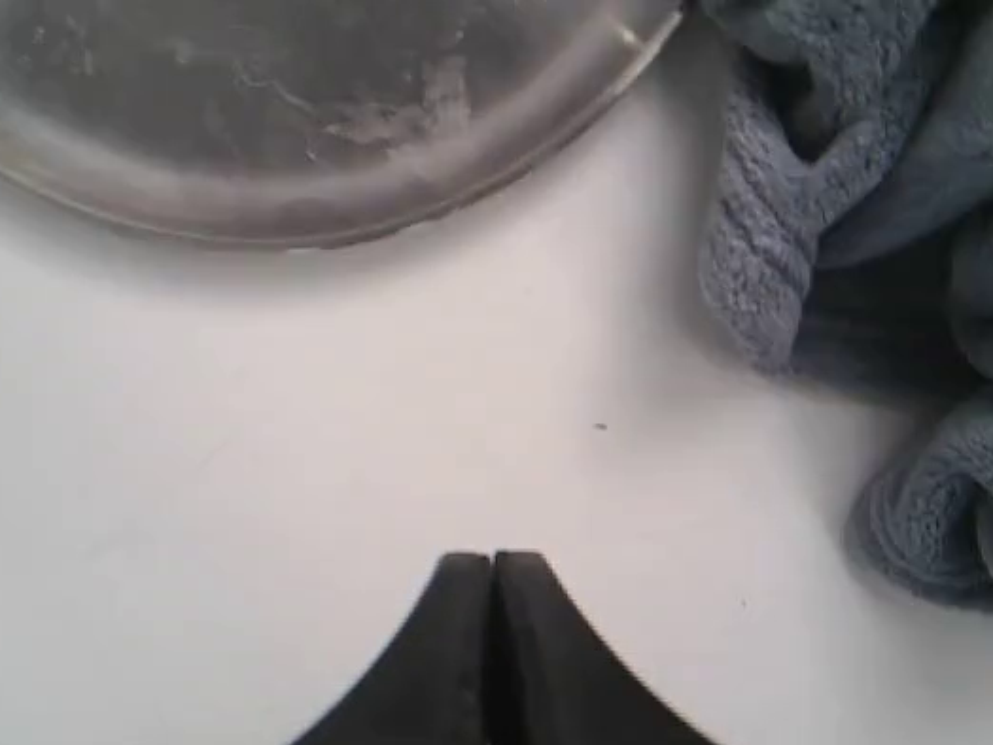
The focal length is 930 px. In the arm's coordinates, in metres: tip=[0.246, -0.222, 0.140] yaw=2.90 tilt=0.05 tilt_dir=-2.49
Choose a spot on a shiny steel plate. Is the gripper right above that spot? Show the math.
Shiny steel plate: pixel (256, 121)
Spot straight below the gripper: (469, 352)
Gap right in the image ≈ -0.057 m
Gap up in the image ≈ 0.063 m
Image right, in the arm's axes = (cos(yaw), sin(yaw)) = (cos(2.90), sin(2.90)) = (-0.971, 0.239)
Image up, in the arm's axes = (-sin(yaw), cos(yaw)) = (-0.239, -0.971)
Move = gap right × image right + gap up × image up = -0.057 × (-0.971, 0.239) + 0.063 × (-0.239, -0.971) = (0.040, -0.075) m
Goal = tip + move = (0.246, -0.222) + (0.040, -0.075) = (0.286, -0.297) m
Distance to move = √(0.040² + (-0.075)²) = 0.085 m
Lined up (within 0.02 m)? 0.085 ≥ 0.02, so no
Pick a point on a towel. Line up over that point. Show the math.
Towel: pixel (899, 241)
Spot straight below the gripper: (469, 352)
Gap right in the image ≈ 0.104 m
Gap up in the image ≈ 0.036 m
Image right, in the arm's axes = (cos(yaw), sin(yaw)) = (cos(2.90), sin(2.90)) = (-0.971, 0.239)
Image up, in the arm's axes = (-sin(yaw), cos(yaw)) = (-0.239, -0.971)
Move = gap right × image right + gap up × image up = 0.104 × (-0.971, 0.239) + 0.036 × (-0.239, -0.971) = (-0.110, -0.010) m
Goal = tip + move = (0.246, -0.222) + (-0.110, -0.010) = (0.136, -0.232) m
Distance to move = √((-0.110)² + (-0.010)²) = 0.110 m
Lined up to begin with (within 0.02 m)? 0.110 ≥ 0.02, so no
